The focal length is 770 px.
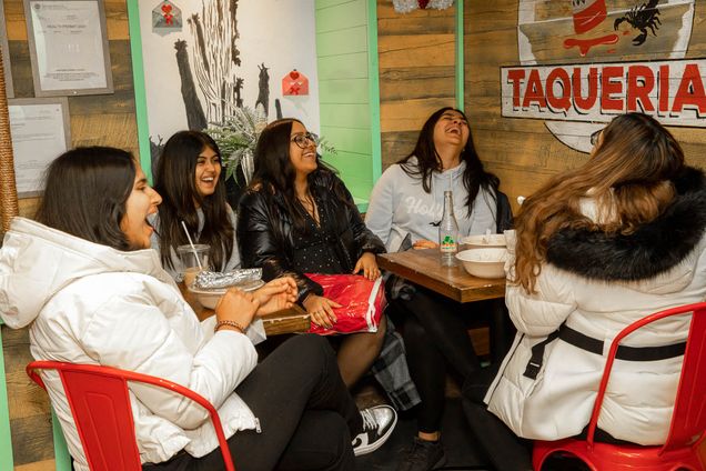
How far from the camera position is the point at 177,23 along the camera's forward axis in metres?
4.34

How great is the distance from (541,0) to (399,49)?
0.84 m

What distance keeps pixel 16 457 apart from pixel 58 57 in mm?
1673

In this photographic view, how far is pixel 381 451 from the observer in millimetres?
3371

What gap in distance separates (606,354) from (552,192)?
49cm

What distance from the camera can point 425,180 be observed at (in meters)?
3.88

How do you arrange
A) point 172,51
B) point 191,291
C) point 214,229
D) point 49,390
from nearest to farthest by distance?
1. point 49,390
2. point 191,291
3. point 214,229
4. point 172,51

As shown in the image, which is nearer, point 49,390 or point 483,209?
point 49,390

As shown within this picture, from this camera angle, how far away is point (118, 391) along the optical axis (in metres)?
1.85

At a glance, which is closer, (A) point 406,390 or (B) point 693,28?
(B) point 693,28

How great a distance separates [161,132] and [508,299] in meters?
2.62

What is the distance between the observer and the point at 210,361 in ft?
6.54

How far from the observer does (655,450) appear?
2195mm

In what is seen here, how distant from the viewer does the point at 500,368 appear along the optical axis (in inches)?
98.6

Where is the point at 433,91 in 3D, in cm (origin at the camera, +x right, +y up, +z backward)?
(45, 81, -436)

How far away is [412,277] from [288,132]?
1.04 metres

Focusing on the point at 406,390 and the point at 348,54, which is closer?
the point at 406,390

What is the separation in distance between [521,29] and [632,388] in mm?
2280

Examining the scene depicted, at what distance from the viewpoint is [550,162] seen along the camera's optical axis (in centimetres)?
379

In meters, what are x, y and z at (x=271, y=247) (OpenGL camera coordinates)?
(-0.36, -0.05, -3.43)

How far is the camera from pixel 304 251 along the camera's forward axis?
3.54 metres

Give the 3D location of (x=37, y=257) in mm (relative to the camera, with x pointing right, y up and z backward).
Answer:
(-774, -53, -1891)

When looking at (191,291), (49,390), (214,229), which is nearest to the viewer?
(49,390)
